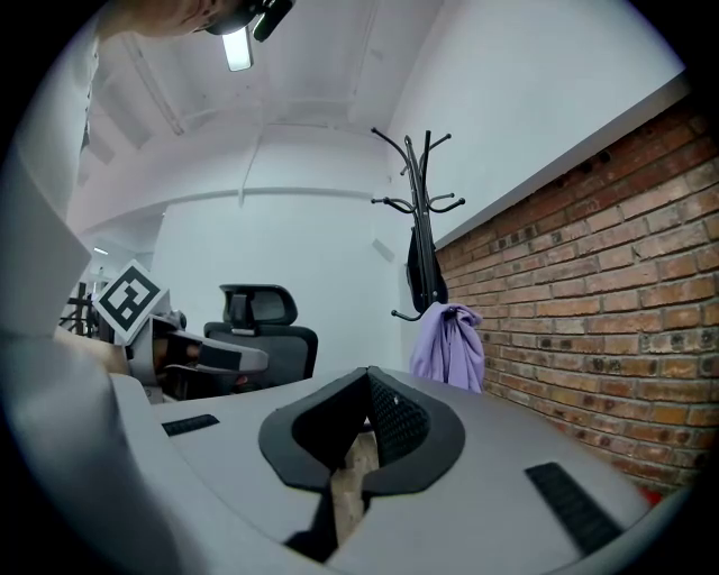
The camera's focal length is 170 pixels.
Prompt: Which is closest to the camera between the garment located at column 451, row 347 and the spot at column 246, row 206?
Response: the garment located at column 451, row 347

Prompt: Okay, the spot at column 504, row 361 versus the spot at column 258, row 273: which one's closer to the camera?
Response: the spot at column 504, row 361

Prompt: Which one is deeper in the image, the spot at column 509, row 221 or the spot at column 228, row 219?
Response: the spot at column 228, row 219

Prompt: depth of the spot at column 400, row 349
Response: 1.31 m

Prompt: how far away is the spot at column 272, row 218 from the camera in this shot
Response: 1.28 m

